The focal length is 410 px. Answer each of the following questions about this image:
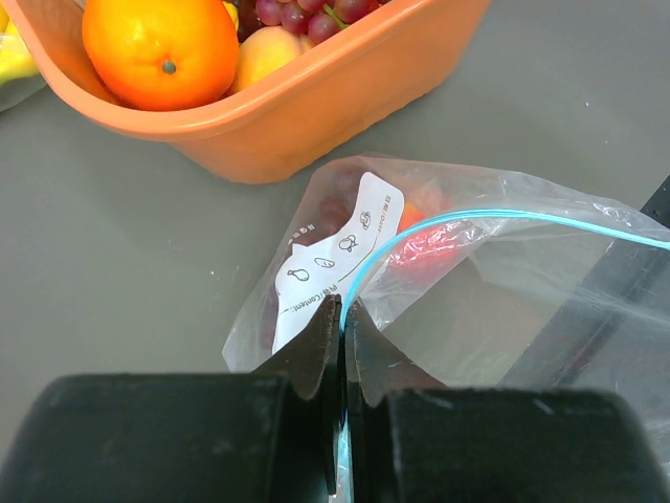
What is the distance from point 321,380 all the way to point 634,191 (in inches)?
13.72

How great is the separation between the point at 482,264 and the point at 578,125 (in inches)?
5.52

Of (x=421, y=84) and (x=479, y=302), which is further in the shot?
(x=479, y=302)

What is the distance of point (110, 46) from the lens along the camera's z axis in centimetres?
19.3

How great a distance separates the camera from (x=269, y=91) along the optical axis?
16.9 centimetres

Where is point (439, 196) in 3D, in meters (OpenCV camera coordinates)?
(0.078, -0.044, 0.322)

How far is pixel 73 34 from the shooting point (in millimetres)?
219

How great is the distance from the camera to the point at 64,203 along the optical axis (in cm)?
34.2

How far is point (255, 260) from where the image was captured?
0.33 m

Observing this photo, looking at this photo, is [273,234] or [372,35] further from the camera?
[273,234]

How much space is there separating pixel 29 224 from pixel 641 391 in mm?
504

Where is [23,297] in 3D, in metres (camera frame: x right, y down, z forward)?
(-0.262, 0.037, 0.335)

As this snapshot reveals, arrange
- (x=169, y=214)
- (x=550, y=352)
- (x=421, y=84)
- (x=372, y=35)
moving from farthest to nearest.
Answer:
(x=169, y=214) > (x=550, y=352) > (x=421, y=84) > (x=372, y=35)

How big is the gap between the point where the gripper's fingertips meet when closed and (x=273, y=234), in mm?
193

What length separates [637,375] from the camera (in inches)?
11.94

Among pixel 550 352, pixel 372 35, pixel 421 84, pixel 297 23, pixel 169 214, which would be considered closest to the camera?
pixel 372 35

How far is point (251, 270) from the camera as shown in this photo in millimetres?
329

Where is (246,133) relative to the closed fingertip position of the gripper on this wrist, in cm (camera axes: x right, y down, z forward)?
(-4.8, -7.9, 5.7)

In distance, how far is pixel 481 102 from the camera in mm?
335

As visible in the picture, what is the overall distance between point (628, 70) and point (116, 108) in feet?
1.24

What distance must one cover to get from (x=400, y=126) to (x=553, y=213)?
5.50 inches

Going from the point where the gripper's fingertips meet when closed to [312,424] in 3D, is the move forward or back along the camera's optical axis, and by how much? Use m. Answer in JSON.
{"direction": "back", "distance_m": 0.104}

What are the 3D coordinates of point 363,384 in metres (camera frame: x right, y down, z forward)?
(0.004, 0.024, 0.075)

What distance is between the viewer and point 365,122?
29.5 cm

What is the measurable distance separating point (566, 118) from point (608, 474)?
365mm

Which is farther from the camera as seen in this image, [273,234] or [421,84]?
[273,234]

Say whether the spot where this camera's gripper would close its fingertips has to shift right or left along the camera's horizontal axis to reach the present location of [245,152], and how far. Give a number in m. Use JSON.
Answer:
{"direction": "left", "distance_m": 0.055}
